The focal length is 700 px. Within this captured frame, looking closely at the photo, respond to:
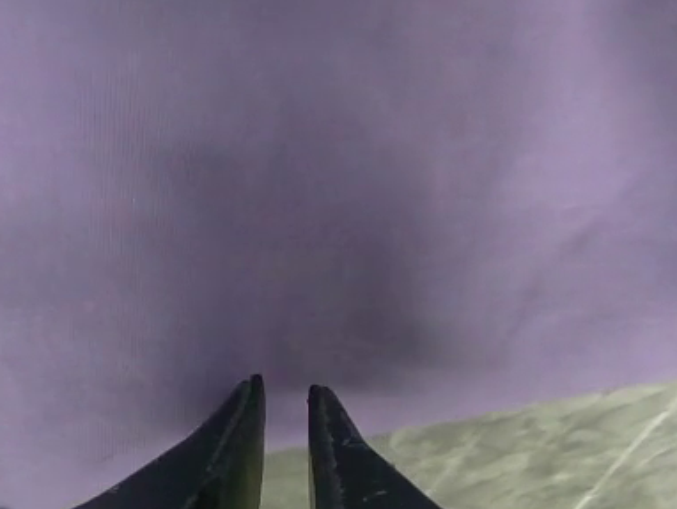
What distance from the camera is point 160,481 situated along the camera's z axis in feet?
0.288

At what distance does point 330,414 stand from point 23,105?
0.074m

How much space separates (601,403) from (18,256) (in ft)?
0.619

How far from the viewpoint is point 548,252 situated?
0.171 meters

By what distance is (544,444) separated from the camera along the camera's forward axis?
23.4 cm

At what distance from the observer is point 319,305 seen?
0.160m

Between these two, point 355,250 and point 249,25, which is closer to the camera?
point 249,25

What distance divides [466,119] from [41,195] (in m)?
0.083

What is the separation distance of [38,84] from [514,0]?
3.37 inches

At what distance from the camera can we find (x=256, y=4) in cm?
12.3

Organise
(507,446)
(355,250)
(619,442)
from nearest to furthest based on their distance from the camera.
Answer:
(355,250)
(507,446)
(619,442)

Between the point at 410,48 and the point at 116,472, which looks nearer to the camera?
the point at 410,48

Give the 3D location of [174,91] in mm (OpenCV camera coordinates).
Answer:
(-29, -29, 126)

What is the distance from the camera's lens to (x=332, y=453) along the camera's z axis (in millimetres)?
100

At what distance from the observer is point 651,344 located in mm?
200

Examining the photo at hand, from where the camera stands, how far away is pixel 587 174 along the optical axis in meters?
0.162

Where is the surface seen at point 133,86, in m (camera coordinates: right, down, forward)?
(-0.036, -0.029, 0.123)

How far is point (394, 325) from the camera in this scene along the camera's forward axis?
169mm

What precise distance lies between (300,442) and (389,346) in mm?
40

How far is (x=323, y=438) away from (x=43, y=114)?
7.3 centimetres

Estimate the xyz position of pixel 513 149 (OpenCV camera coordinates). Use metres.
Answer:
(0.037, -0.022, 0.151)

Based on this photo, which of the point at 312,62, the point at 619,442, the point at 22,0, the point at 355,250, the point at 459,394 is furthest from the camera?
the point at 619,442
